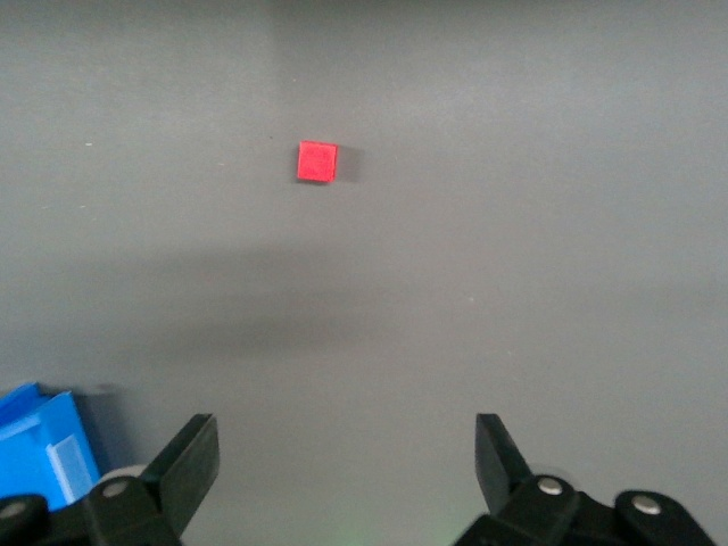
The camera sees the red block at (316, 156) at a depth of 17 inches.
